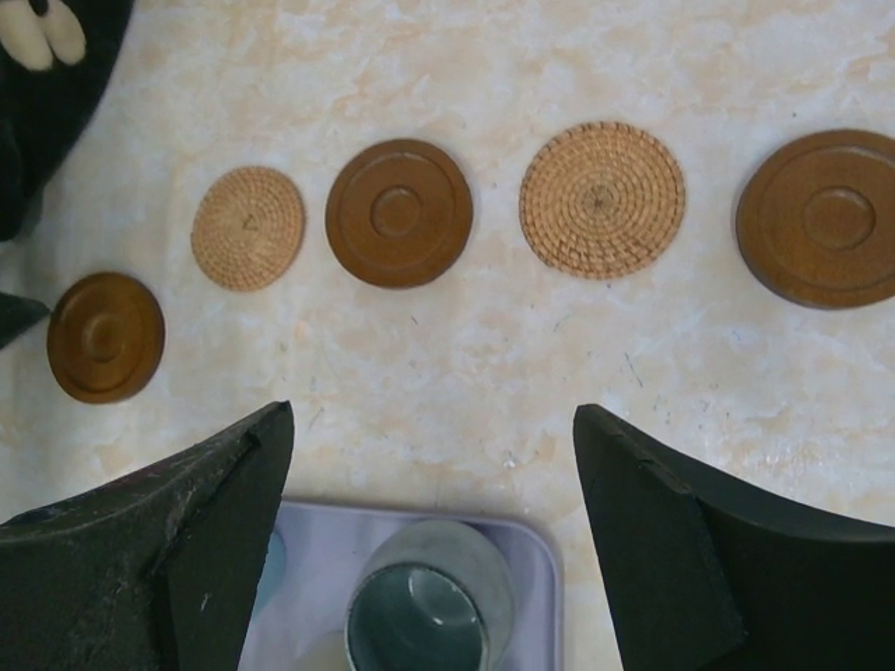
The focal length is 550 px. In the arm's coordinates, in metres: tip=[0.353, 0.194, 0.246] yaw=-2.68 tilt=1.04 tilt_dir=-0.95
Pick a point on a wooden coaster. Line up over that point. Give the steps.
Wooden coaster: at (399, 206)
Going straight down, the gripper lands at: (524, 417)
Offset right in the image: about -0.085 m
Offset up in the image: about 0.150 m
Image right, in the arm's axes = (cos(yaw), sin(yaw)) = (cos(-2.68), sin(-2.68)) = (-0.895, -0.445)
Image up, in the arm's axes = (-sin(yaw), cos(yaw)) = (0.445, -0.895)
Move = offset right * image right + offset up * image up = -0.085 * (-0.895, -0.445) + 0.150 * (0.445, -0.895) = (0.143, -0.096) m
New position = tip + move = (0.353, 0.194) + (0.143, -0.096) = (0.496, 0.098) m
Distance to move = sqrt(0.143^2 + (-0.096)^2) = 0.172 m
Lined up to begin with (within 0.02 m)? 0.172 >= 0.02, so no
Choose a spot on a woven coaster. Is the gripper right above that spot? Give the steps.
Woven coaster: at (602, 199)
Going straight down, the gripper lands at: (524, 417)
Offset right in the image: about 0.056 m
Offset up in the image: about 0.143 m
Image right, in the arm's axes = (cos(yaw), sin(yaw)) = (cos(-2.68), sin(-2.68)) = (-0.895, -0.445)
Image up, in the arm's axes = (-sin(yaw), cos(yaw)) = (0.445, -0.895)
Move = offset right * image right + offset up * image up = 0.056 * (-0.895, -0.445) + 0.143 * (0.445, -0.895) = (0.014, -0.153) m
New position = tip + move = (0.353, 0.194) + (0.014, -0.153) = (0.367, 0.041) m
Distance to move = sqrt(0.014^2 + (-0.153)^2) = 0.154 m
Lined up (within 0.02 m)? 0.154 >= 0.02, so no
